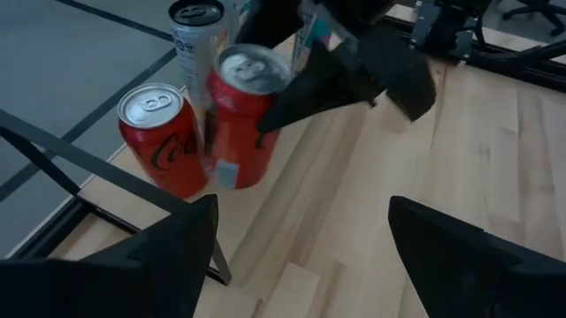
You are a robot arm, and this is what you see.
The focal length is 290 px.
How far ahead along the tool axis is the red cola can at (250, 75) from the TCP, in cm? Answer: ~10.6 cm.
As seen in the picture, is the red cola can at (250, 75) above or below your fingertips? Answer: Above.
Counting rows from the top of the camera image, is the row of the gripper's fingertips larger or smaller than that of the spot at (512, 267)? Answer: Smaller.
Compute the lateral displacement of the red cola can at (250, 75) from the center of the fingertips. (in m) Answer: Left 0.034 m.
